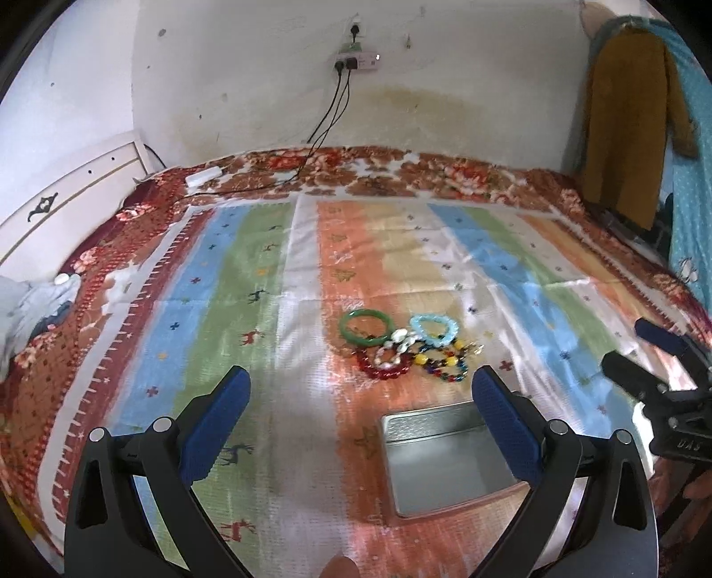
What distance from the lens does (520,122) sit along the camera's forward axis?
89.2 cm

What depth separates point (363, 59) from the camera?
2.318 feet

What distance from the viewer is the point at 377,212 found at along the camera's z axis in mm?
667

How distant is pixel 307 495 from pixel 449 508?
4.93 inches

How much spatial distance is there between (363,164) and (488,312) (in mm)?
742

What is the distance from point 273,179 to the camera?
81.7 centimetres

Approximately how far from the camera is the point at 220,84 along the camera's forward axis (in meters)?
0.72

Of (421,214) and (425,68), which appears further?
(425,68)

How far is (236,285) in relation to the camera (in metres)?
0.42

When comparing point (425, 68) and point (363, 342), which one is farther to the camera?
point (425, 68)

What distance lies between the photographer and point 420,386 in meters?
0.30

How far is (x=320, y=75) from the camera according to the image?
76.1 centimetres

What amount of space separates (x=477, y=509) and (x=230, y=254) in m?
0.56

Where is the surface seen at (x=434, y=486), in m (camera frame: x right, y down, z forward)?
(0.070, 0.182, 0.205)

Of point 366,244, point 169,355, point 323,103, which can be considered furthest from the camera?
point 323,103

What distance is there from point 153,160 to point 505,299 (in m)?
1.36

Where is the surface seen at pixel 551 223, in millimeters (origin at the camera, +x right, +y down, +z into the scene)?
(679, -249, 781)
